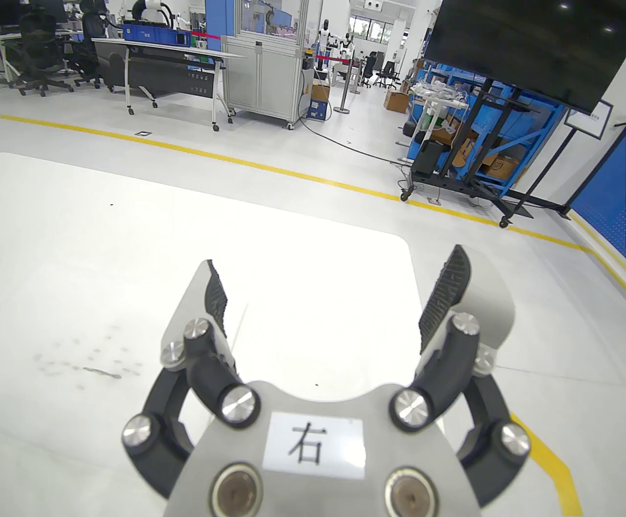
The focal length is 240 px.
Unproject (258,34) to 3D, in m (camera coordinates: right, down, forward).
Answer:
(-0.692, -2.384, 2.474)

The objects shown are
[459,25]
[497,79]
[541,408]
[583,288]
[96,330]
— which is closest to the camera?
[96,330]

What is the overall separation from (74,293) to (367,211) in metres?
1.834

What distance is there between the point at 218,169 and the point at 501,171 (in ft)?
8.686

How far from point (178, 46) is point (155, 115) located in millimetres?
871

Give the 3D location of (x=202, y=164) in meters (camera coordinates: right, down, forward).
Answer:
(-1.065, -0.760, 2.087)

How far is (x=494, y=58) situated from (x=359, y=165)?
1372 millimetres

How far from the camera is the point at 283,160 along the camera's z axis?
7.786 feet

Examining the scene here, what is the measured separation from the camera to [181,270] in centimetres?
35.3

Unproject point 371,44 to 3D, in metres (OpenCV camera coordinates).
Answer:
(1.170, -4.634, 5.142)

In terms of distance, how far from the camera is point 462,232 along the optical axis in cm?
190.8

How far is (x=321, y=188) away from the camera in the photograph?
2.093 metres

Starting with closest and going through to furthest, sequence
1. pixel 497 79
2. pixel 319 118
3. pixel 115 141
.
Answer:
pixel 497 79 → pixel 115 141 → pixel 319 118

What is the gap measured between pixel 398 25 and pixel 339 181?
16.056ft

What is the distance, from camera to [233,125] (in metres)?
2.876

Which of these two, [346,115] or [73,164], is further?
[346,115]

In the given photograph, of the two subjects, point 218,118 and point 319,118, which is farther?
point 319,118

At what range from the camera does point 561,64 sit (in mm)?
1338

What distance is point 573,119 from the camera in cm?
165.1

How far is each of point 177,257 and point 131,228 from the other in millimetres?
115

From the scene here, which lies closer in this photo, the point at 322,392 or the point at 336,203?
the point at 322,392

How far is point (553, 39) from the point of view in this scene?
1.273 m

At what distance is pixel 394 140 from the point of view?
10.863ft
